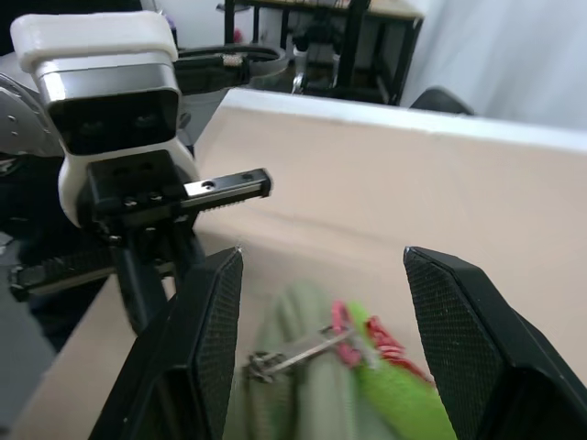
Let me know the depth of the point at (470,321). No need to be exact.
The camera is 7 cm from the point at (470,321).
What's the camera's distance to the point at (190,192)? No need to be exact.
I'd say 17 cm.
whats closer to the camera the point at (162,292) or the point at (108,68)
The point at (108,68), it seems.
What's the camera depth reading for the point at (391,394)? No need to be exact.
Estimated at 20 cm.
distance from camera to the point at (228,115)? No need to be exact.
Estimated at 63 cm.
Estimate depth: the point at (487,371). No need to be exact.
Depth: 6 cm.
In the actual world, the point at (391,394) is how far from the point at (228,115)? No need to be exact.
My estimate is 54 cm.
